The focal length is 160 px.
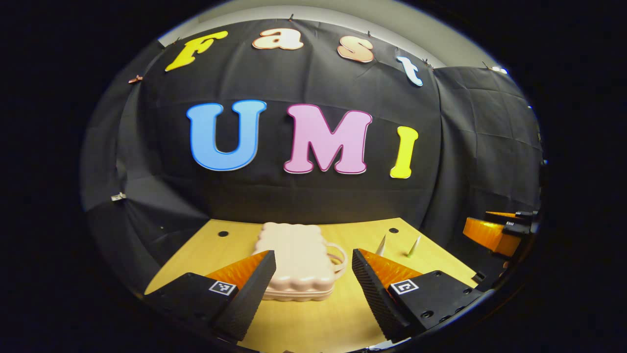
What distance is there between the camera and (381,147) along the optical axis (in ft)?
2.187

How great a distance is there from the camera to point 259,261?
11.5 centimetres

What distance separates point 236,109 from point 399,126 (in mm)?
743

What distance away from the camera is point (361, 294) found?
33.8cm

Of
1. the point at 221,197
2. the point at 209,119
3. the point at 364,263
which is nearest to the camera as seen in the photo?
the point at 364,263

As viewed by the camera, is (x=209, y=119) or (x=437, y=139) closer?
(x=209, y=119)

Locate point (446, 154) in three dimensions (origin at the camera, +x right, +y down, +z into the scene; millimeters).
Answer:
(837, -179, 710)

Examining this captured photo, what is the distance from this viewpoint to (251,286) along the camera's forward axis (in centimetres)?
7.3

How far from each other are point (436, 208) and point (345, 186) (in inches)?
26.92

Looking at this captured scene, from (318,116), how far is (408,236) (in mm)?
774

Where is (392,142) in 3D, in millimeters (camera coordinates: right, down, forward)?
(382, -199, 668)

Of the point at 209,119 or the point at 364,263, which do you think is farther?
the point at 209,119

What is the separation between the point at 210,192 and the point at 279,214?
1.148ft

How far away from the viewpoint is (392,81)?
57.4 centimetres

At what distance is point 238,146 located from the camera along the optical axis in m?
0.545

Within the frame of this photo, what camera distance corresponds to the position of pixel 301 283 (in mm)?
267

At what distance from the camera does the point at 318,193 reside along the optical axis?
0.691m
